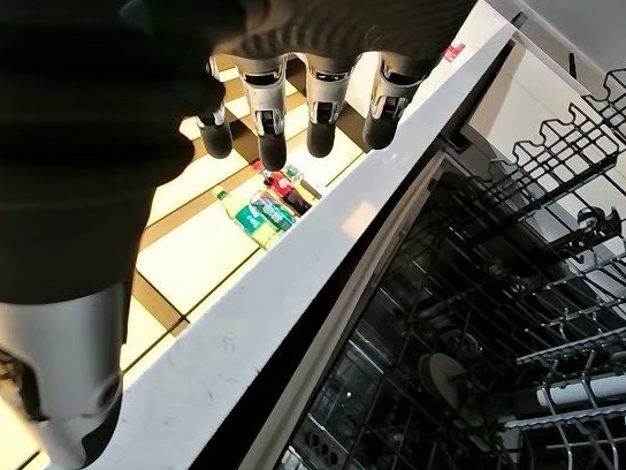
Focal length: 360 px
Which has the larger depth value, the spot at pixel (188, 110) or the spot at pixel (429, 135)? The spot at pixel (429, 135)
what is distance of the spot at pixel (36, 325) to the camera Around 2.5 inches
Of the spot at pixel (326, 260) and the spot at pixel (86, 312), which one is farther from the camera? The spot at pixel (326, 260)
The spot at pixel (333, 258) vs the spot at pixel (268, 31): is the first one farther from the camera? Answer yes or no. Yes
What distance separates the spot at pixel (326, 260) from the spot at pixel (188, 110)? Around 6.6 inches
